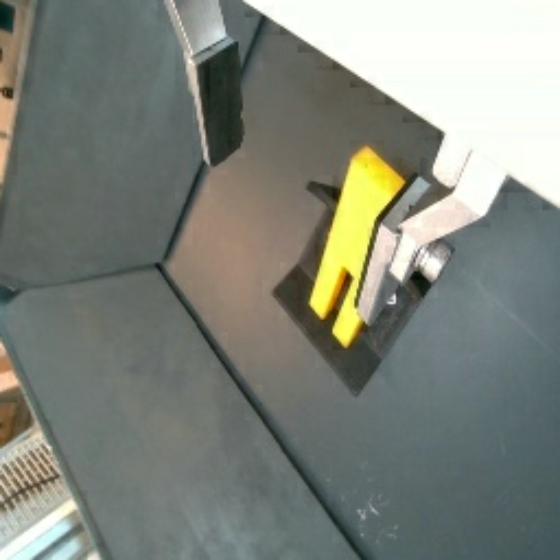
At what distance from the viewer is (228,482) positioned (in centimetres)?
40.0

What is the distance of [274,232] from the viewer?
40.7cm

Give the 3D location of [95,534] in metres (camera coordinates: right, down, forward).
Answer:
(-0.202, 0.217, 0.382)

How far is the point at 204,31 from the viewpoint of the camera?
133mm

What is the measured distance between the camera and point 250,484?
0.399 metres

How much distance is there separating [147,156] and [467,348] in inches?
15.63

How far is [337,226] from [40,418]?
0.411 meters

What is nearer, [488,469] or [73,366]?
[488,469]

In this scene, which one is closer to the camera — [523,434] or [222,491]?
[523,434]

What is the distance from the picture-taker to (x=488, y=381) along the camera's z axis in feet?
1.009

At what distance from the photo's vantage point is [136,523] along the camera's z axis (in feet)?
1.262

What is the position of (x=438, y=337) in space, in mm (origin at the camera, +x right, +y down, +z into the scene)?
(158, 42, 326)

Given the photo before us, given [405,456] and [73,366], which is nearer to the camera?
[405,456]

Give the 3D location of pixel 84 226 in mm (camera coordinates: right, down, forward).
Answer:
(-259, -55, 463)

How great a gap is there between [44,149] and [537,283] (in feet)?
1.761

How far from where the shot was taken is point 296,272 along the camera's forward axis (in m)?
0.383

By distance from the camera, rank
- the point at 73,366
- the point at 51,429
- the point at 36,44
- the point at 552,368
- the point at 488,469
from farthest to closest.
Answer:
the point at 73,366 → the point at 51,429 → the point at 36,44 → the point at 488,469 → the point at 552,368

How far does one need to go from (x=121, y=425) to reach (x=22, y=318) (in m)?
0.194

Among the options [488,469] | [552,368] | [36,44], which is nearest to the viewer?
[552,368]

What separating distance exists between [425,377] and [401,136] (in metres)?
0.178

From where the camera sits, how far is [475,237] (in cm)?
30.4

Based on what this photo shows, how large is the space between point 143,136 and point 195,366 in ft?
0.753

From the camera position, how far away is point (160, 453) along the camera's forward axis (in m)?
0.412
